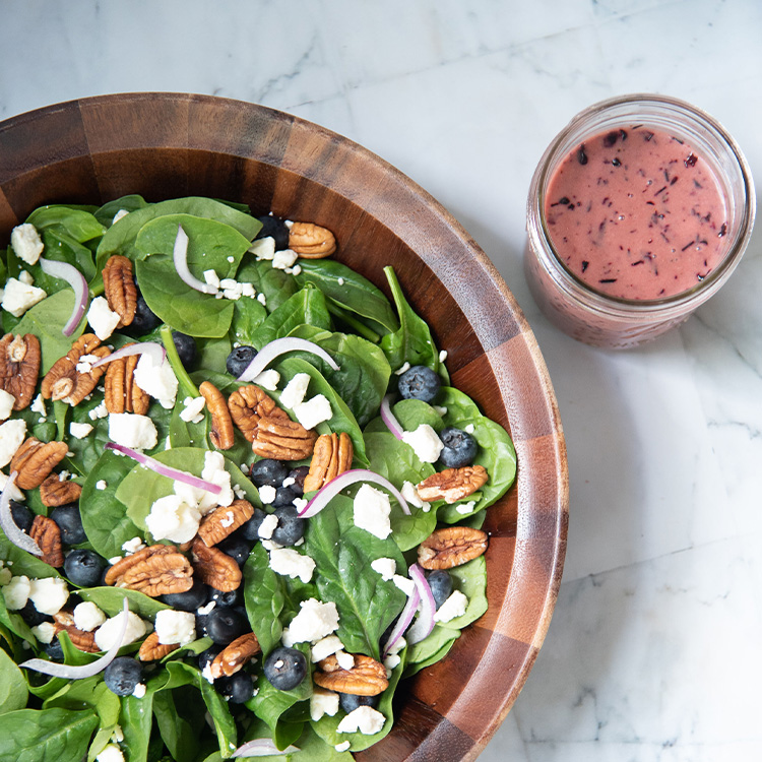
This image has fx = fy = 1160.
Question: How far off is the crumbled feta cheese at (173,519) from whoever took this picture, in inches?
Answer: About 14.2 in

Question: Let me know the depth of the spot at pixel (24,463). Use inches.
Answer: About 14.8 in

Question: What's the distance between the jar of pink dressing at (636,218) and the crumbled feta cheese at (173,519), in inches?
Answer: About 7.5 in

Question: How far is the pink salad dressing at (636,214) from where the picture was taken, in inches?
Answer: About 16.1 in

